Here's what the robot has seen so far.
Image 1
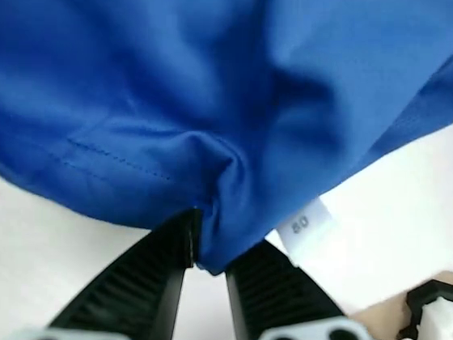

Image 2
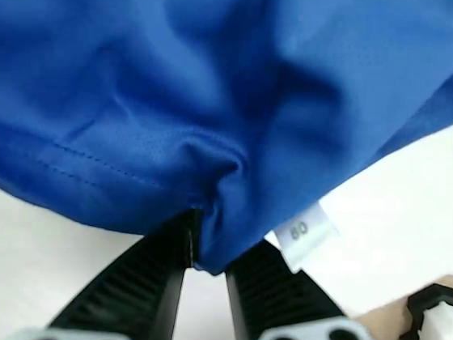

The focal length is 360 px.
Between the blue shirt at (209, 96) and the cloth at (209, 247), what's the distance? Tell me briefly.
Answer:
Just about 4.9 centimeters.
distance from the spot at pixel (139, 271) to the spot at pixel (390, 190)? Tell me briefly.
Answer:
Estimated: 9.5 centimeters.
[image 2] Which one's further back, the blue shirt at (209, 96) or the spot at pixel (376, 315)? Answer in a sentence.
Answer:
It would be the spot at pixel (376, 315).
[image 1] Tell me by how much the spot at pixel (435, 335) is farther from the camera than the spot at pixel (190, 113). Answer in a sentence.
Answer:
My estimate is 4.8 centimeters.
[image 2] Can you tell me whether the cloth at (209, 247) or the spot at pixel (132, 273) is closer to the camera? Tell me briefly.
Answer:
The spot at pixel (132, 273).
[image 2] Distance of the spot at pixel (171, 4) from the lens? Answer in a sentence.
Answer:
That's 10.0 centimeters.
